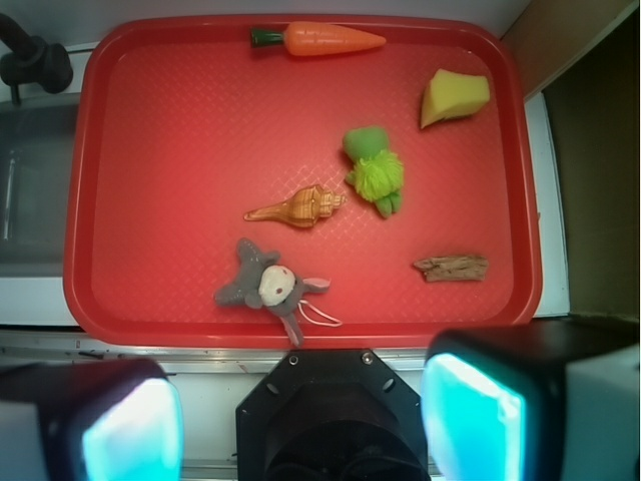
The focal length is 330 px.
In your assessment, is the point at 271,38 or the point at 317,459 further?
the point at 271,38

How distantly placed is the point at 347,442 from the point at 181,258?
7.76 inches

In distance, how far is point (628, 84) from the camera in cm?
22.2

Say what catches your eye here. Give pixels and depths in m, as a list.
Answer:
- wood chip (453, 267): 0.280 m

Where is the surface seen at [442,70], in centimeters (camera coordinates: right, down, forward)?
(12.2, -15.5, 28.4)

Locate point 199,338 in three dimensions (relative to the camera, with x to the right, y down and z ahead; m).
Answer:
(-0.087, 0.077, 0.271)

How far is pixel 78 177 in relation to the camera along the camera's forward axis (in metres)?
0.28

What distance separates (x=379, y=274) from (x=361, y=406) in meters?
0.11

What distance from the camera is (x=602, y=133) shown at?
254mm

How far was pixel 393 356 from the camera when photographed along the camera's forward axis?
0.28m

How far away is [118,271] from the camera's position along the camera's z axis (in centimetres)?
28.9

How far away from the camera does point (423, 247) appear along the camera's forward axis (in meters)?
0.29

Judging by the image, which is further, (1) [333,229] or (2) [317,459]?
(1) [333,229]

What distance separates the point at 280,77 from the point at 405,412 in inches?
12.42

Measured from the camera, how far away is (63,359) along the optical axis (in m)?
0.28

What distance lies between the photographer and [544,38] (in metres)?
0.27

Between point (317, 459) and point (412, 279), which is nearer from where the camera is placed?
point (317, 459)

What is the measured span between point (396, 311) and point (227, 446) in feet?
0.61
